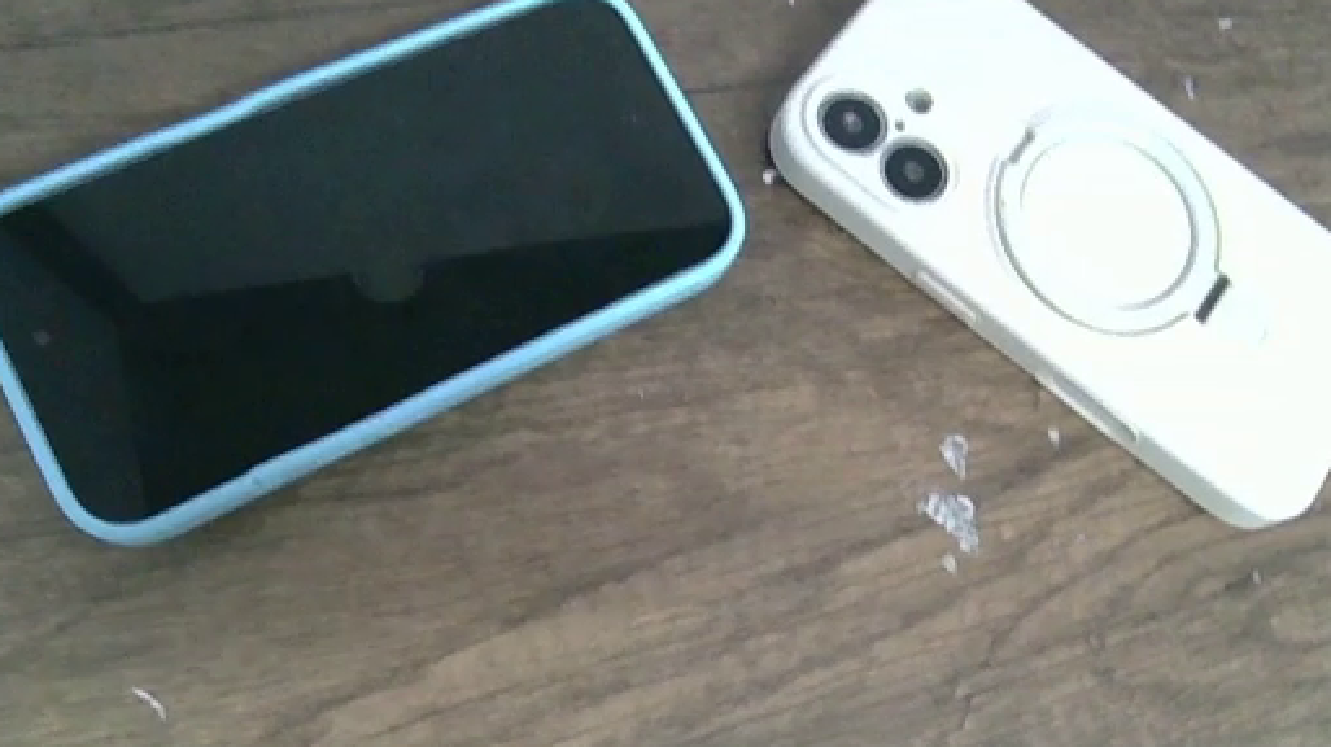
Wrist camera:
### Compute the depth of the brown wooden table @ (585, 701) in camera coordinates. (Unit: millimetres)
That's 208 millimetres.

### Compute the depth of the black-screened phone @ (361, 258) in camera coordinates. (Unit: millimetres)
That's 208 millimetres.

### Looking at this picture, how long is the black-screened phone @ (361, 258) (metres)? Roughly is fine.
That's around 0.15 metres.

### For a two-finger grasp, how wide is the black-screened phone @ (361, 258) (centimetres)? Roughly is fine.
Around 8 centimetres across.

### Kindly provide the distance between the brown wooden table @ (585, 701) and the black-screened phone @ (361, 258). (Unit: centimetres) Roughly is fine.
It comes to 10 centimetres.

